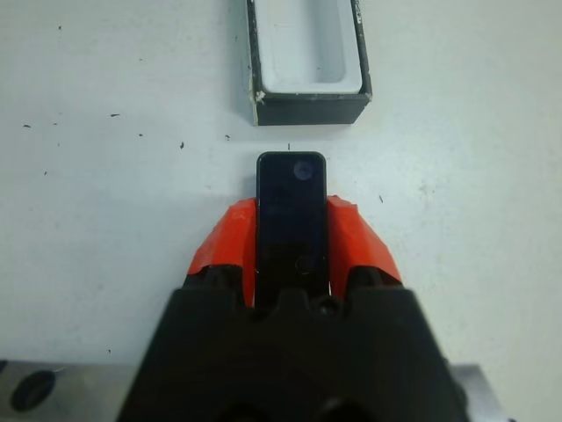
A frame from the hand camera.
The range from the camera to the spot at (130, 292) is 4 in.
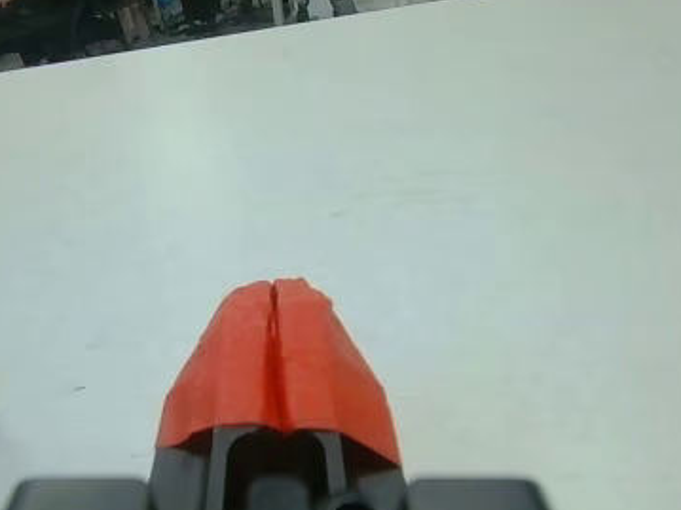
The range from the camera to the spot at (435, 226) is 10 in.
